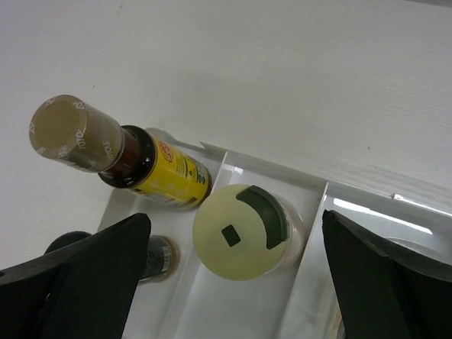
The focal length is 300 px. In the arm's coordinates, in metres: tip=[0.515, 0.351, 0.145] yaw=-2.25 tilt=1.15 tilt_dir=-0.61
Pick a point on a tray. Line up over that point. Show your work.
Tray: at (197, 314)
Where the gripper would land: (235, 218)
Gap right in the picture: about -0.056 m
Gap up in the picture: about -0.062 m
Picture right, in the arm's axes = (cos(yaw), sin(yaw)) = (cos(-2.25), sin(-2.25)) = (-0.628, -0.778)
Picture up, in the arm's axes = (-sin(yaw), cos(yaw)) = (0.778, -0.628)
Move = gap right * picture right + gap up * picture up = -0.056 * (-0.628, -0.778) + (-0.062) * (0.778, -0.628) = (-0.013, 0.083) m
Target = tip + move = (0.515, 0.351) + (-0.013, 0.083) = (0.502, 0.434) m
Distance to move = sqrt((-0.013)^2 + 0.083^2) = 0.084 m
Lined up to begin with (within 0.02 m)? 0.084 >= 0.02, so no
